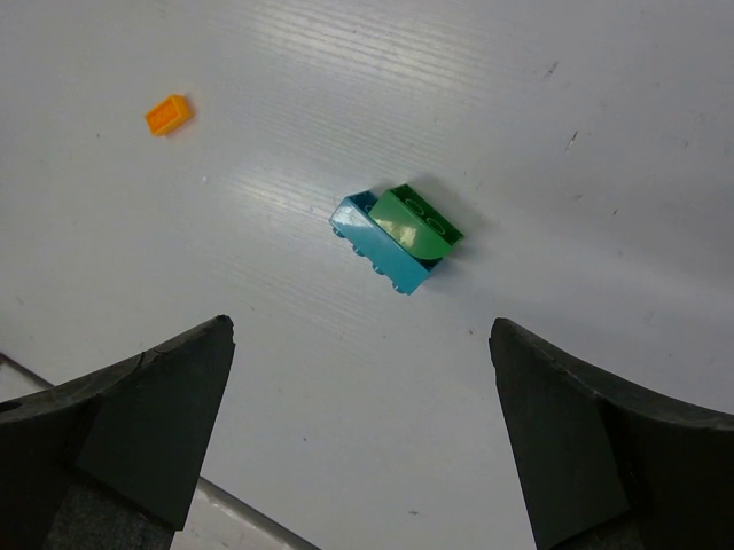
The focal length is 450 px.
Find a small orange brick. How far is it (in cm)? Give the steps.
Position in the image: (172, 111)
Edges: (159, 103), (176, 127)
Apparent span = sqrt((176 - 159)^2 + (127 - 103)^2) = 29 px
True span ≈ 2.0 cm
Depth = focal length * true span / apparent span = 450 * 2.0 / 29 = 31.0 cm
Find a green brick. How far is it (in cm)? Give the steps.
Position in the image: (406, 217)
Edges: (382, 195), (446, 253)
Apparent span = sqrt((446 - 382)^2 + (253 - 195)^2) = 86 px
True span ≈ 4.6 cm
Depth = focal length * true span / apparent span = 450 * 4.6 / 86 = 24.1 cm
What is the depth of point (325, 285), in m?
0.31
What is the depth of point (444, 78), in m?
0.24
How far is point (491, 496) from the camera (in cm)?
30.5
